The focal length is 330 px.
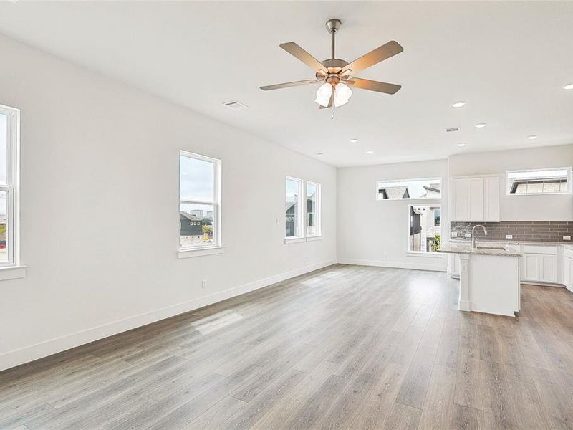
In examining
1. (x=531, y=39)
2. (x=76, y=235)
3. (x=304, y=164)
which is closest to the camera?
(x=531, y=39)

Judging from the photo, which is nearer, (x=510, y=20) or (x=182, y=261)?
(x=510, y=20)

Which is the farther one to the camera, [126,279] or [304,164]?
[304,164]

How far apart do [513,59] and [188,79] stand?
3.33m

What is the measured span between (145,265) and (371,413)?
10.1 feet

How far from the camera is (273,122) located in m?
5.22

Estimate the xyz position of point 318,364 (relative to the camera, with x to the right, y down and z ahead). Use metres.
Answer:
(0.30, 1.39, 3.04)

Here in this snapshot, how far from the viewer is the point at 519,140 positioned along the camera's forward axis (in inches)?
241

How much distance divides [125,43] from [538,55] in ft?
12.4

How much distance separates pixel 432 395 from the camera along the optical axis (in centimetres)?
249

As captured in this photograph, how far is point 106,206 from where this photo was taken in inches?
145

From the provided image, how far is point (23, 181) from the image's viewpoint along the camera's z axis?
3026mm

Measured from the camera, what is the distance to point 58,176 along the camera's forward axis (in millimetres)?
3275

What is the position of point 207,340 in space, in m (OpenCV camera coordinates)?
(-0.87, 1.38, 3.60)

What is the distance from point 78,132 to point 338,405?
3553 mm

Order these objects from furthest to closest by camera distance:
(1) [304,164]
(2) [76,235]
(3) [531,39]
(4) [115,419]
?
(1) [304,164], (2) [76,235], (3) [531,39], (4) [115,419]

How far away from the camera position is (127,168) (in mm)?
3896

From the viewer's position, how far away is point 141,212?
407 centimetres

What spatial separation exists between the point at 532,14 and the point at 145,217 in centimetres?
427

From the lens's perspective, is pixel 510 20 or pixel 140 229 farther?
pixel 140 229

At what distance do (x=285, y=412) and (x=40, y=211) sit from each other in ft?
9.36

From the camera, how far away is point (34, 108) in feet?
10.2

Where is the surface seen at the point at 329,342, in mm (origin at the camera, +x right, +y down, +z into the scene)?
(476, 1398, 3560)
